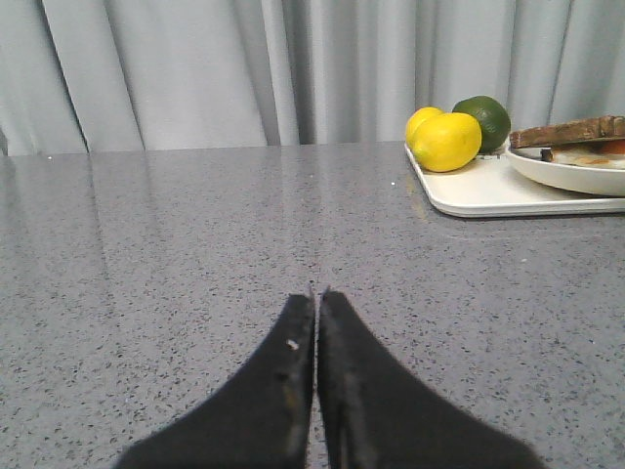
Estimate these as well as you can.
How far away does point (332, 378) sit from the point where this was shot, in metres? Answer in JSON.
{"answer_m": 0.090}
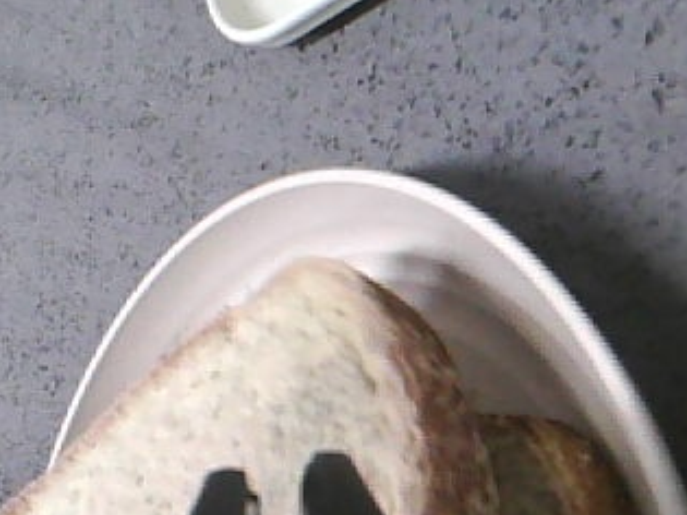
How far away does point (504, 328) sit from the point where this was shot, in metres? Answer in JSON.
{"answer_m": 0.204}
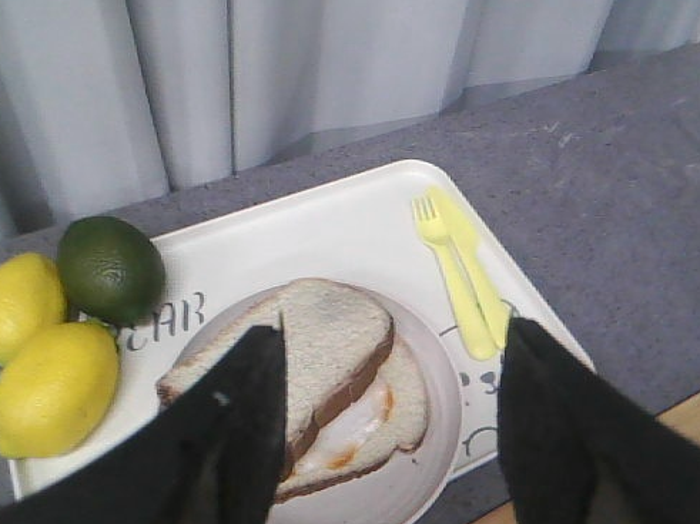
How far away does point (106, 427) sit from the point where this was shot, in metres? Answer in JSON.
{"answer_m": 0.468}
